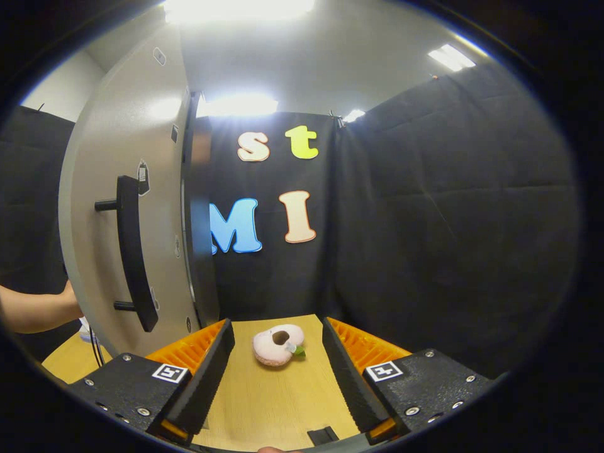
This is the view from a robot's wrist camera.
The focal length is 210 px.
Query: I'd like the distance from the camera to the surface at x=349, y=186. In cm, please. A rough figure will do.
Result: About 114 centimeters
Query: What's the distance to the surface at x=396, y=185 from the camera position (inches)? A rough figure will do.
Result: About 34 inches
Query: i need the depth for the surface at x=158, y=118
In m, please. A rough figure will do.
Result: About 0.20 meters
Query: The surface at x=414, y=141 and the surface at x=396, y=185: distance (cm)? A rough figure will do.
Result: About 27 centimeters
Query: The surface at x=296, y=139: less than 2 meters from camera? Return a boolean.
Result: True
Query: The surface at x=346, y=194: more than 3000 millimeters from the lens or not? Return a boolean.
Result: False
